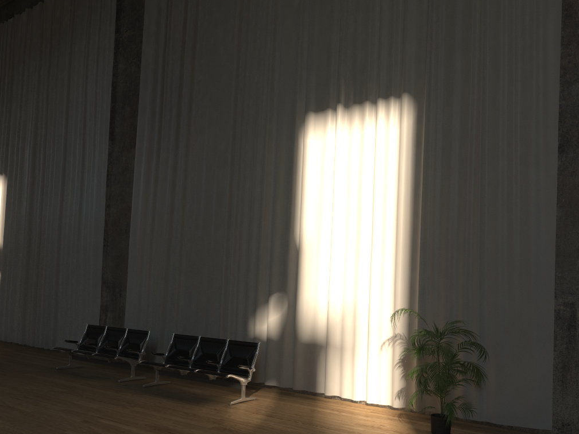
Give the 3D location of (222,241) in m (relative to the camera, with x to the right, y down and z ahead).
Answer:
(-1.19, 0.43, 8.95)

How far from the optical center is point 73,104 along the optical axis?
1216cm

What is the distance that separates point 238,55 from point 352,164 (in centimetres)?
321

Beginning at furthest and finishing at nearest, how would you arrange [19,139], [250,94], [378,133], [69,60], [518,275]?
[19,139] → [69,60] → [250,94] → [378,133] → [518,275]

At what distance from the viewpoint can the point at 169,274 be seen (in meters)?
9.58

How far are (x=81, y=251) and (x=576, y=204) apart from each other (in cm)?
962

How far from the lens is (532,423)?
571 centimetres

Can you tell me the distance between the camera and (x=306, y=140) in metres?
8.17

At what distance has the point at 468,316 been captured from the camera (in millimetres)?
6336

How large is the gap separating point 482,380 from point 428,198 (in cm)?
248

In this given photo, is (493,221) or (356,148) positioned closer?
(493,221)

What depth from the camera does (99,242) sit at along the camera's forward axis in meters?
10.9

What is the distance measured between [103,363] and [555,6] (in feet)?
28.0

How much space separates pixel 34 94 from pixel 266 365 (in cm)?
970

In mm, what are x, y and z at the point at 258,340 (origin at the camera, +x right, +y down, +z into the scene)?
(-505, 2022, 8095)

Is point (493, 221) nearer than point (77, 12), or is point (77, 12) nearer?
point (493, 221)

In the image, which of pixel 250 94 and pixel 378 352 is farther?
pixel 250 94

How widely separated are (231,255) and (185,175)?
197 cm

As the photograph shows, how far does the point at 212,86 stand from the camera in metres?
9.58

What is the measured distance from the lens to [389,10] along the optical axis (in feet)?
25.5

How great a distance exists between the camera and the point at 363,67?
7.86m

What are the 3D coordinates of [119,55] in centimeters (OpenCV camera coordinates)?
(-372, -349, 1163)

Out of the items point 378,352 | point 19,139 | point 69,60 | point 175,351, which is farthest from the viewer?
point 19,139
